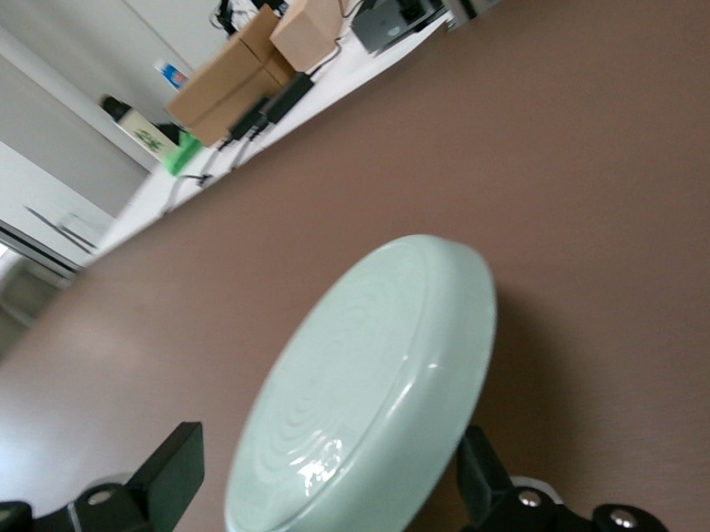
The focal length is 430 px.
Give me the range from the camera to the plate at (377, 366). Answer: ~161 mm.
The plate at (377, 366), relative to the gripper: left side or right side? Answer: Right.
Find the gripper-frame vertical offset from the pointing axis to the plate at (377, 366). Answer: Up 27 mm.
